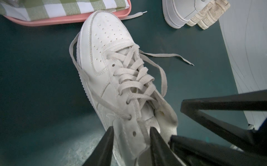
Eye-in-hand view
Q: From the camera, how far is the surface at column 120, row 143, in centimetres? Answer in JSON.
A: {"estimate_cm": 9.4}
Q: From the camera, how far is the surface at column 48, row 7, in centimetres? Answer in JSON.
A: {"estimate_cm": 14.4}
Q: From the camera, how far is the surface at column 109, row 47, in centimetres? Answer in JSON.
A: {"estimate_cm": 12.8}
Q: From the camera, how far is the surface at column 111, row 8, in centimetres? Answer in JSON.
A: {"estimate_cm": 18.6}
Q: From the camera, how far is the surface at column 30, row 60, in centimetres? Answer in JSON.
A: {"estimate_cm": 13.8}
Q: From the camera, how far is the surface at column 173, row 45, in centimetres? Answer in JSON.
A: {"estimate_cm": 27.5}
